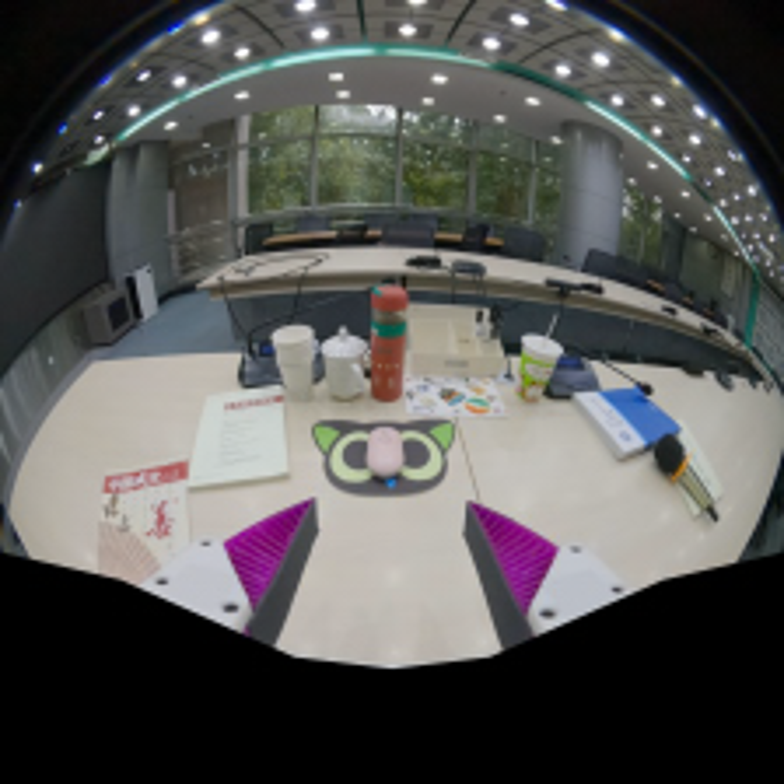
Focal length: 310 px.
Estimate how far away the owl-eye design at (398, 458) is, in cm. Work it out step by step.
Real size ≈ 19.5 cm
Edge pixels: (327, 458), (446, 458)
Size in the image = 446 - 327 = 119 px
Distance from the camera = focal length × real size / size in the image = 310 × 19.5 / 119 = 50.8 cm
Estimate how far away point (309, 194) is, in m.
3.96
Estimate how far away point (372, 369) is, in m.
0.59
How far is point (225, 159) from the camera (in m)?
3.17
